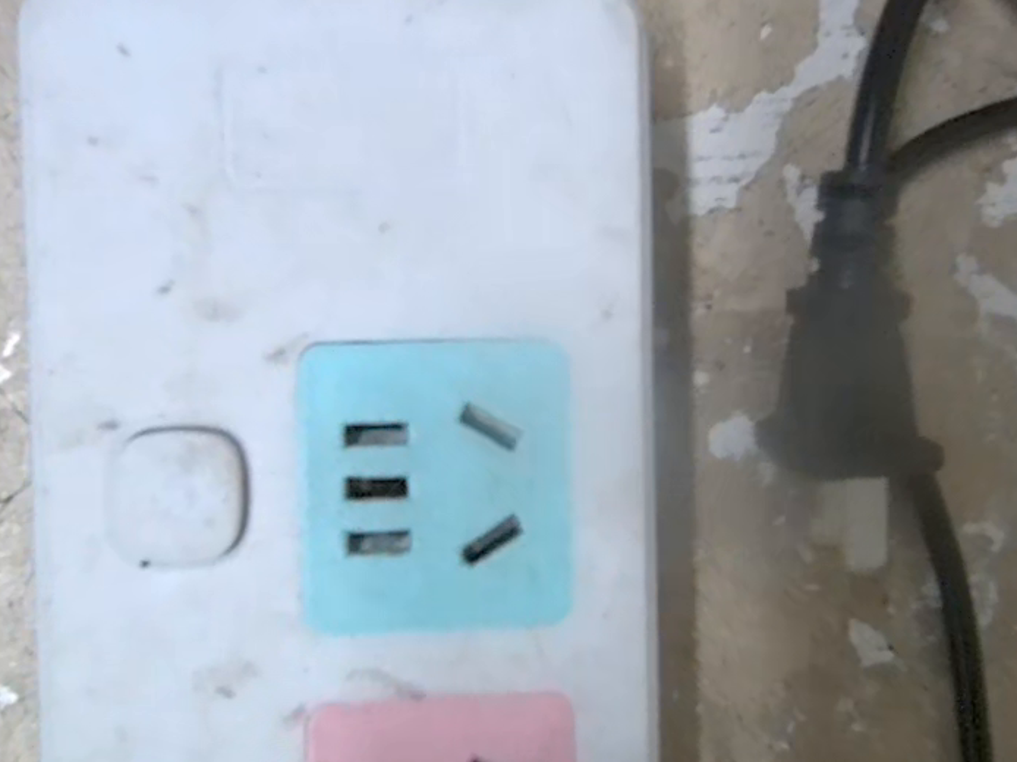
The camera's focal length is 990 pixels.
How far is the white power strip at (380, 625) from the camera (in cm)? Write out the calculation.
Real size ≈ 7.6 cm
Endpoints: (39, 635), (655, 618)
Apparent size = √((655 − 39)² + (635 − 618)²) = 616 px
Depth = focal length × real size ÷ apparent size = 990 × 7.6 ÷ 616 = 12.2 cm
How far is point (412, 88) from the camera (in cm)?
12.1
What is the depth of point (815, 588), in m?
0.161
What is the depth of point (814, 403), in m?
0.138
